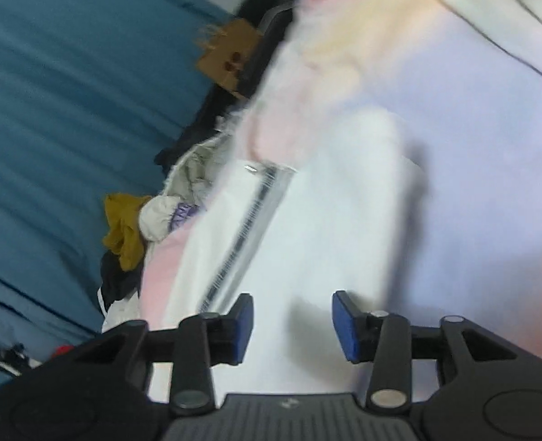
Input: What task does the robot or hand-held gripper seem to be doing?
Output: Handling or sorting laundry
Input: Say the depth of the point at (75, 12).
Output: 1.39 metres
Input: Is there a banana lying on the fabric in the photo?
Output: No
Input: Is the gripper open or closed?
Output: Open
